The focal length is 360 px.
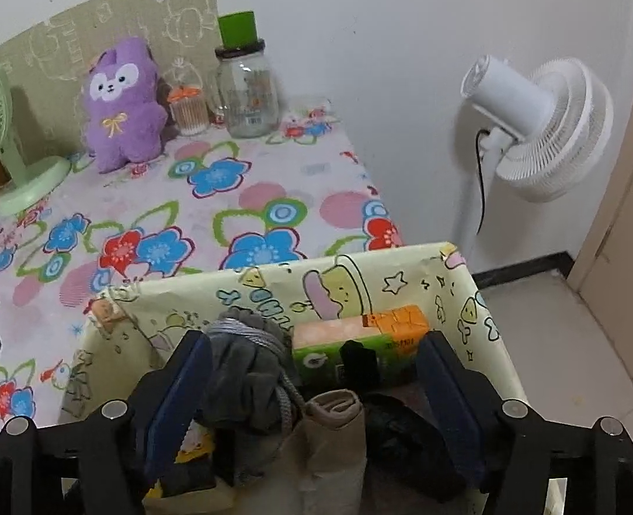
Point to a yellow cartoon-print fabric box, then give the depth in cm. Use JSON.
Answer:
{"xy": [281, 282], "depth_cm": 17.8}

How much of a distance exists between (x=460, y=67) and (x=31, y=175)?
0.856m

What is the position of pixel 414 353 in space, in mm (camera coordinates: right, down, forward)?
(53, 52, 185)

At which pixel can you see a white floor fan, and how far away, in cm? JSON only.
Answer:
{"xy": [538, 130], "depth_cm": 50.1}

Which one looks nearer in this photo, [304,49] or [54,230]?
[54,230]

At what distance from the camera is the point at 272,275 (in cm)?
17.5

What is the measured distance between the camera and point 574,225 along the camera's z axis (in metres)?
0.991

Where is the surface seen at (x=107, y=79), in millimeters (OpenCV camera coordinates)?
(-331, -277, 448)

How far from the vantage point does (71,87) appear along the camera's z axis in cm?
50.3

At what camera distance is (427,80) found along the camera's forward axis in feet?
2.041

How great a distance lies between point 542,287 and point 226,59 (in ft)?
4.108

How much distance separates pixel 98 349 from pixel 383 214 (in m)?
0.282

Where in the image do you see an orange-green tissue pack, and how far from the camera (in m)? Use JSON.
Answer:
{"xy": [363, 341], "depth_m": 0.177}

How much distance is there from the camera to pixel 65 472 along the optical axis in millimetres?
62

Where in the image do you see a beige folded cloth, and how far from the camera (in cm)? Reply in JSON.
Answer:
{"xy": [334, 434], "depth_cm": 13.0}

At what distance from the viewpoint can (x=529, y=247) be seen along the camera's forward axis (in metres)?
1.038

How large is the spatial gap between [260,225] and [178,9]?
1.411 ft

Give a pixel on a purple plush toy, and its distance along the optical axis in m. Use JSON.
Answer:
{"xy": [121, 113], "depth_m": 0.454}

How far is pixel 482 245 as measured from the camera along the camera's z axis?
99.3 cm

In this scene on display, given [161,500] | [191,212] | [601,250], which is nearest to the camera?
[161,500]

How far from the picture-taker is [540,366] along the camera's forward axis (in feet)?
3.058

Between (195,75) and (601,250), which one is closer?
(195,75)
